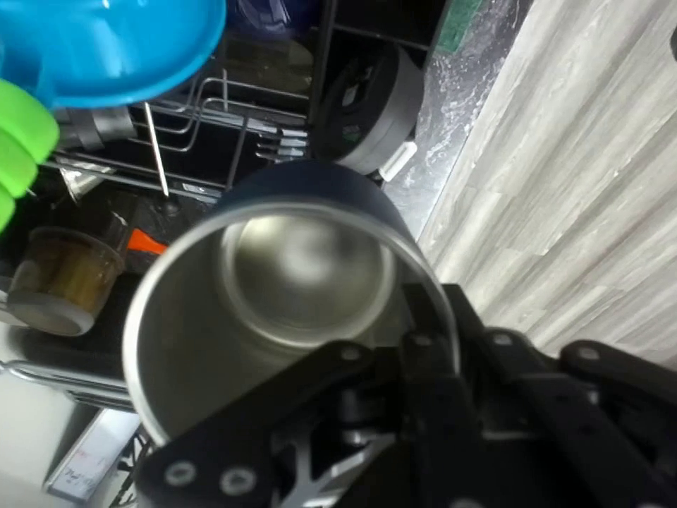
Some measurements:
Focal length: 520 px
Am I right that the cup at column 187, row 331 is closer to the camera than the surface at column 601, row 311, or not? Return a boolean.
true
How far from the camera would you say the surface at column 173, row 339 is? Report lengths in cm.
17.7
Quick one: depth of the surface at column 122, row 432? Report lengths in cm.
126.3
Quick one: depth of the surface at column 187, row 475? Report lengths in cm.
8.4
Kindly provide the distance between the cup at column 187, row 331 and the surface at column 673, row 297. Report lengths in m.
2.743
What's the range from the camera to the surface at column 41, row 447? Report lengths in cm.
102.0
